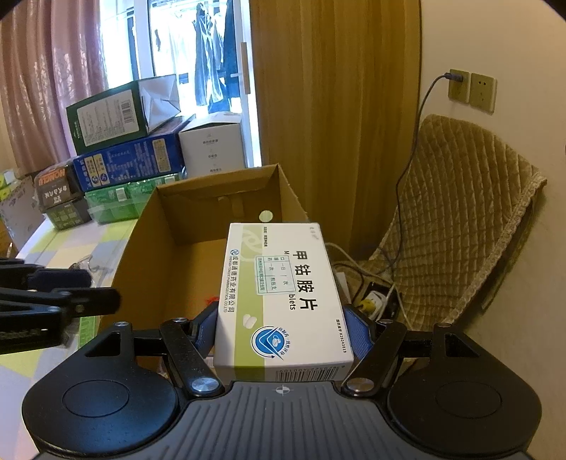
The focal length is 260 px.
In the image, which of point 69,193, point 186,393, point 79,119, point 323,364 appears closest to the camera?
point 186,393

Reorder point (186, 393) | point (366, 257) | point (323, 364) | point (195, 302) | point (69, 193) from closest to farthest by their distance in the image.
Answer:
point (186, 393)
point (323, 364)
point (195, 302)
point (69, 193)
point (366, 257)

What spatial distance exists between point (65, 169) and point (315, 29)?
2.391 feet

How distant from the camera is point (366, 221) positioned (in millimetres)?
924

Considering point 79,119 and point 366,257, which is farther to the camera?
point 366,257

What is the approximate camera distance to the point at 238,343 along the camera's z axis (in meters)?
0.11

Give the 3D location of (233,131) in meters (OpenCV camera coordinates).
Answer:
(-0.098, -0.229, 0.498)

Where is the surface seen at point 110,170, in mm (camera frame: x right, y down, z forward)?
(-385, -168, 490)

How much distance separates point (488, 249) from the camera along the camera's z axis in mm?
422

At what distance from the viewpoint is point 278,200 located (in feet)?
1.51

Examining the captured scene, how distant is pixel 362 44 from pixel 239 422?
0.80 meters

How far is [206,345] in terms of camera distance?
0.10m

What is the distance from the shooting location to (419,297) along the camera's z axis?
0.69 metres

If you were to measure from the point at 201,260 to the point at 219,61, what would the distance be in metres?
2.06

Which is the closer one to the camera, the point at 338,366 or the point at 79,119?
the point at 338,366

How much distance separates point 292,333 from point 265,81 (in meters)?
0.67

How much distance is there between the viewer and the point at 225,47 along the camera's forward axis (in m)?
1.74

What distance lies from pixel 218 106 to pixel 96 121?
1.78m

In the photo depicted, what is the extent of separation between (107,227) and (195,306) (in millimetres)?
382

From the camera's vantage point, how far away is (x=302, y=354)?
0.361ft

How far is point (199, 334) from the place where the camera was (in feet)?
0.32

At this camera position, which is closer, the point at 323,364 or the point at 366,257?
the point at 323,364

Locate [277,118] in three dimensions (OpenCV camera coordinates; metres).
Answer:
(-0.012, -0.342, 0.660)
